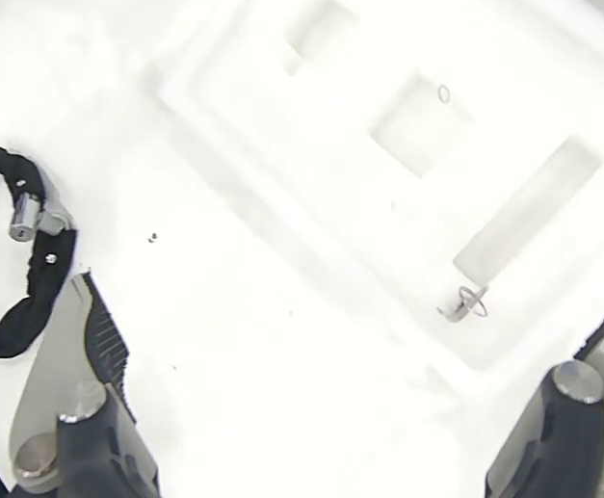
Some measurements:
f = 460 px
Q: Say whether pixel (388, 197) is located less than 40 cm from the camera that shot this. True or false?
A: True
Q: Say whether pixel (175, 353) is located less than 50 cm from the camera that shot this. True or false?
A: True
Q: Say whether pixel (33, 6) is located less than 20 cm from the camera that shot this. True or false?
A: False
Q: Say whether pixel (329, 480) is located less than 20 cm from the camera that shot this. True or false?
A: False
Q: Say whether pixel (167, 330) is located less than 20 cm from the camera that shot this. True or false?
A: False
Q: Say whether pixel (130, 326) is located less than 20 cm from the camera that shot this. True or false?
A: False
